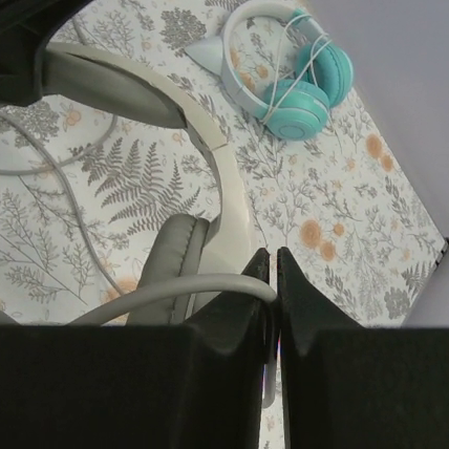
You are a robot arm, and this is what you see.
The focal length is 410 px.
Prompt: If the teal headphones were perfectly sharp in this shot, would any blur on the padded ear cup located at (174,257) come from it being behind the focus or in front of the focus?
Response: In front of the focus.

Prompt: A shout from the camera bounces off each object. Which of the padded ear cup or the teal headphones sends its echo back slower?
Response: The teal headphones.

Prompt: Moving a pointer leftward across the image, is the padded ear cup reached after the teal headphones?
Response: Yes.

Prompt: Turning the photo upside down by flipping it top to bottom, on which side would the teal headphones appear, left or right?
Response: Right.

Prompt: Plotting raw top-origin pixel (x, y) centers on a standard y-up chart, which point sits nearer the chart's top, the teal headphones or the padded ear cup?
Response: The padded ear cup.

